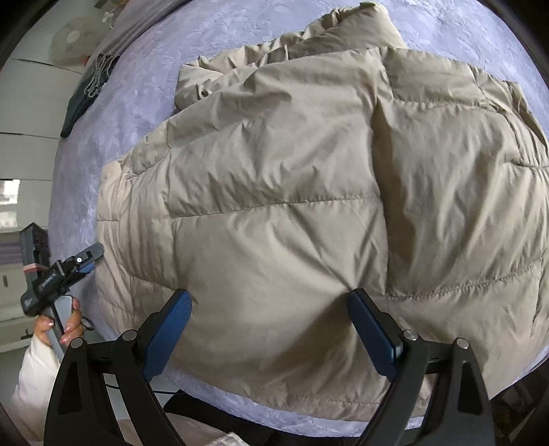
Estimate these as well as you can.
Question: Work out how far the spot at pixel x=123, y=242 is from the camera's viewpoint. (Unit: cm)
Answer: 19.3 cm

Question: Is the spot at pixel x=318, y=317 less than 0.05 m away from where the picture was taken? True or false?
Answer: false

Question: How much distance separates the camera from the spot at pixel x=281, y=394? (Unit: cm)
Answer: 11.5 cm

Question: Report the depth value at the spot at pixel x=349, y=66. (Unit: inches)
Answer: 3.5 in

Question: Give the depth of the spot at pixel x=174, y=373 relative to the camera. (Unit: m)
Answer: 0.226 m

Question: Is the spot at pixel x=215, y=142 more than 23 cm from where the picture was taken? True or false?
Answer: false

